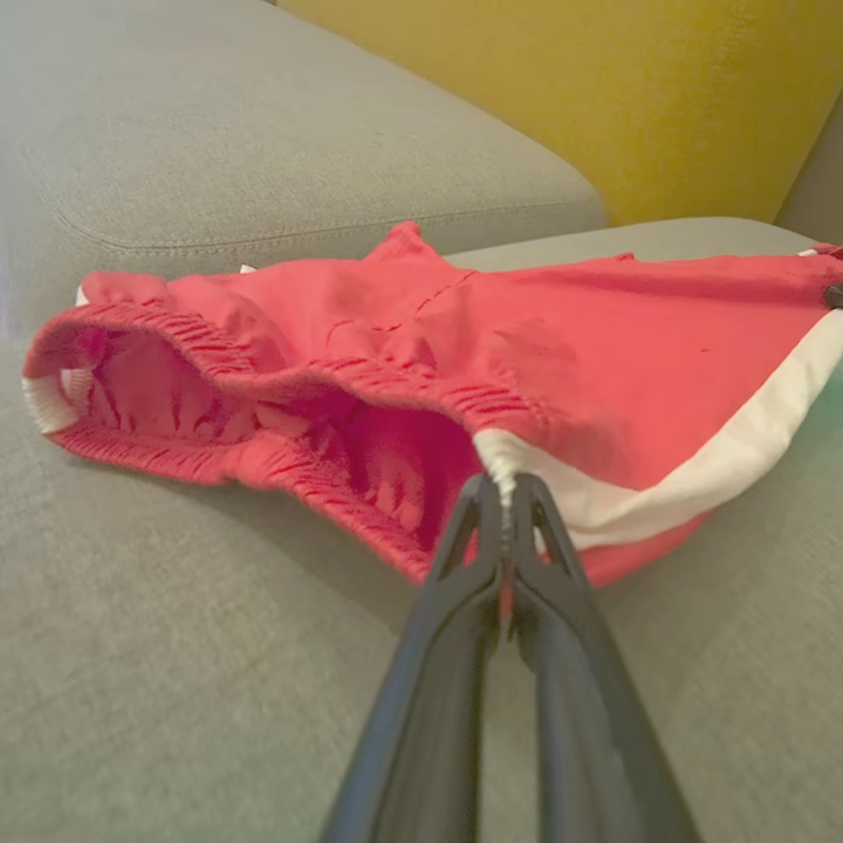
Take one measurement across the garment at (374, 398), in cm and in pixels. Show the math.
Real span ~ 26.9 cm
Endpoints: (23, 373), (795, 430)
Span in the image = sqrt((795 - 23)**2 + (430 - 373)**2) = 774 px
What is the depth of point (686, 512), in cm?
17.6
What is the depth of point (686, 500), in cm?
17.4
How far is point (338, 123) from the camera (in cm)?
54.6
